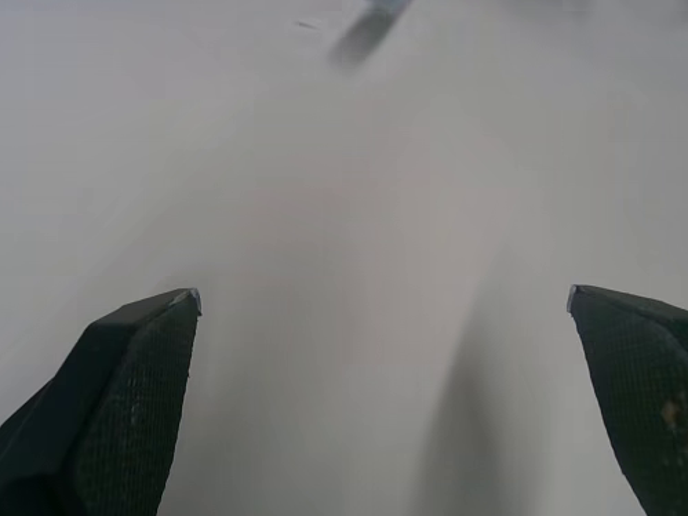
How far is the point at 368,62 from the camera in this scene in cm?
18.5

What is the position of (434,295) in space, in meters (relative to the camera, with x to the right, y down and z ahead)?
(0.024, 0.010, 0.143)

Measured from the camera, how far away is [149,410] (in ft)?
0.245

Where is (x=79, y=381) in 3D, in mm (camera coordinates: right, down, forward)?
(-32, 15, 65)

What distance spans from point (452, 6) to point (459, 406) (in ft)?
0.531

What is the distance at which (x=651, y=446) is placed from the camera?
0.075 metres

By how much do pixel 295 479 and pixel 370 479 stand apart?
0.055ft

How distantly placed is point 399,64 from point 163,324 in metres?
0.140

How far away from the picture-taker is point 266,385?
11.5 centimetres

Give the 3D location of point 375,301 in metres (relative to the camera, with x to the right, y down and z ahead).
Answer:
(0.008, 0.011, 0.137)

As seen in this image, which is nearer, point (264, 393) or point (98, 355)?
point (98, 355)

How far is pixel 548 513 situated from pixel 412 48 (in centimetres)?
15.3

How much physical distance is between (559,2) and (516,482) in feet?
0.693

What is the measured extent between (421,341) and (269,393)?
1.61 inches

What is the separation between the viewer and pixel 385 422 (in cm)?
12.2

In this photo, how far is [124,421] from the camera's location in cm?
6.7

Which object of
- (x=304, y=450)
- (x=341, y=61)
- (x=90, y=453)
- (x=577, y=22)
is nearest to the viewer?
(x=90, y=453)

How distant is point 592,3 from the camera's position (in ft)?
0.817

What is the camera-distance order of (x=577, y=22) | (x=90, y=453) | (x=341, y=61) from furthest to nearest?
(x=577, y=22)
(x=341, y=61)
(x=90, y=453)

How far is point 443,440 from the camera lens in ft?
0.406

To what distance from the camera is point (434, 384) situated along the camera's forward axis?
0.130 m

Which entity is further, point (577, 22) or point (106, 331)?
point (577, 22)

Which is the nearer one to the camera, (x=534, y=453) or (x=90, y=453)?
(x=90, y=453)
